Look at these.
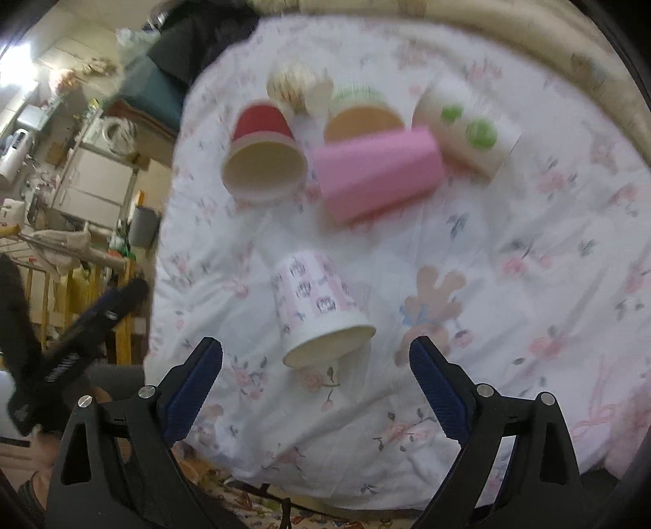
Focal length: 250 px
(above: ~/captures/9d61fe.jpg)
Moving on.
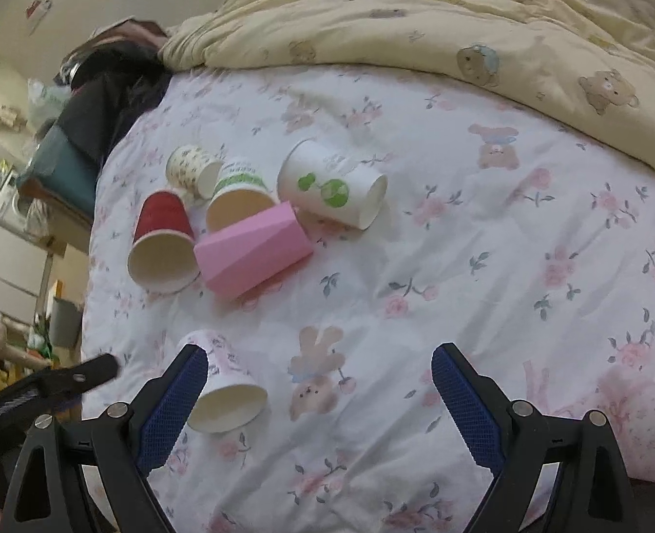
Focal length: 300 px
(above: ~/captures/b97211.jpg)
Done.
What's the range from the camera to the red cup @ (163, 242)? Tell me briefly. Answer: 28.2 cm.
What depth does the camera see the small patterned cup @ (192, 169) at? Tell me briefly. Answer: It's 34.2 cm away.
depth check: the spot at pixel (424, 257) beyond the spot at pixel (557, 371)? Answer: yep
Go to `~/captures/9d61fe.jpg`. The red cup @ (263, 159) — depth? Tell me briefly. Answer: I'd estimate 22.6 cm.
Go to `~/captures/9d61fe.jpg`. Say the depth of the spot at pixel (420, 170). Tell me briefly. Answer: The depth is 16.3 cm.
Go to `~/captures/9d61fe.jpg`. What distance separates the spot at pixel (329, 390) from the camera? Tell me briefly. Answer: It's 19.6 cm away.
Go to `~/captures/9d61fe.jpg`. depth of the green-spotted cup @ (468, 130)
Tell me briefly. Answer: 14.0 cm or so.
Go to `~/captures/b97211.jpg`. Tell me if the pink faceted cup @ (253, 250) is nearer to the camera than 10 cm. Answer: nope
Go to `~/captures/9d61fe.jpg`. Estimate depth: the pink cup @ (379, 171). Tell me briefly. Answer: Roughly 16.7 cm from the viewpoint.
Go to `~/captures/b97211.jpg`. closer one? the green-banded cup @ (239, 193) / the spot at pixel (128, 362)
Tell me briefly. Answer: Going with the green-banded cup @ (239, 193).
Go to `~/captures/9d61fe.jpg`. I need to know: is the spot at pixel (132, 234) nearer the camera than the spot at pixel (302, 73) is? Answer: nope
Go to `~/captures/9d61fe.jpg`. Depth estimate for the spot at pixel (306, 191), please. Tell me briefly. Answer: Roughly 25.6 cm from the viewpoint.
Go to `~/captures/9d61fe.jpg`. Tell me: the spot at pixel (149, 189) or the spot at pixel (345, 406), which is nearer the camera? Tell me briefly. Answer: Pretty sure it's the spot at pixel (345, 406).
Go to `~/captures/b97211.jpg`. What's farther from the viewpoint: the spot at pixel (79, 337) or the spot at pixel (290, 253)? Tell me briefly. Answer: I'd go with the spot at pixel (79, 337).
